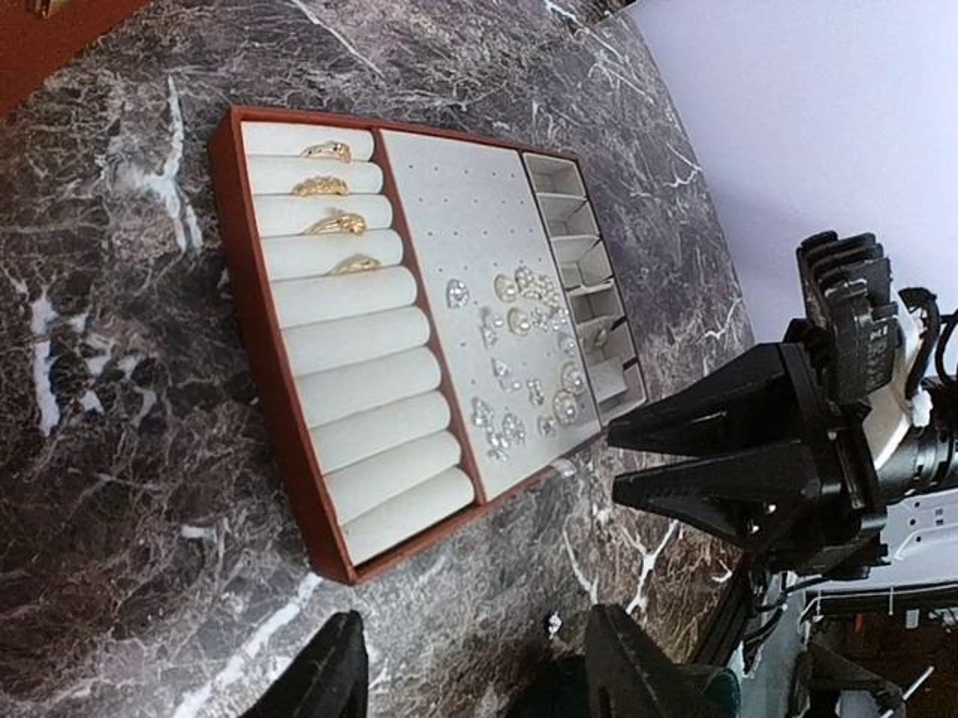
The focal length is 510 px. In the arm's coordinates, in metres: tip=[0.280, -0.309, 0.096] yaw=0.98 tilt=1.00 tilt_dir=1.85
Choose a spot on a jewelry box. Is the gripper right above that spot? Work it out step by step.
Jewelry box: pixel (437, 337)
Spot straight below the gripper: (294, 581)
Error right in the image ≈ 0.041 m
Error up in the image ≈ 0.086 m
Image right, in the arm's axes = (cos(yaw), sin(yaw)) = (cos(0.98), sin(0.98)) = (0.557, 0.830)
Image up, in the arm's axes = (-sin(yaw), cos(yaw)) = (-0.830, 0.557)
Move = error right · image right + error up · image up = 0.041 · (0.557, 0.830) + 0.086 · (-0.830, 0.557) = (-0.049, 0.082) m
Target = tip + move = (0.280, -0.309) + (-0.049, 0.082) = (0.231, -0.227) m
Distance to move = √((-0.049)² + 0.082²) = 0.096 m
Lined up (within 0.02 m)? 0.096 ≥ 0.02, so no
